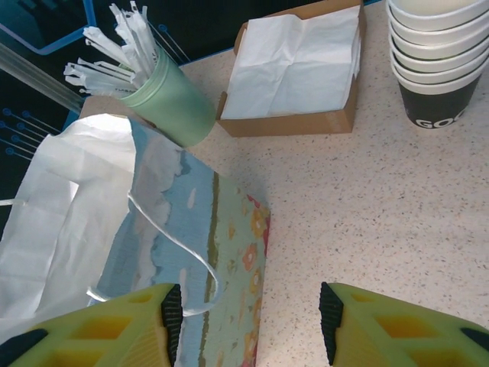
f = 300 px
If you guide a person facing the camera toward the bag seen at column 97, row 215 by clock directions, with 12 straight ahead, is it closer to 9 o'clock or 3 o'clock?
3 o'clock

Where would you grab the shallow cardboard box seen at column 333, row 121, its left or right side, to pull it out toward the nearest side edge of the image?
right

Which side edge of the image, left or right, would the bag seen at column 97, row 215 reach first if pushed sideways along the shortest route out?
left

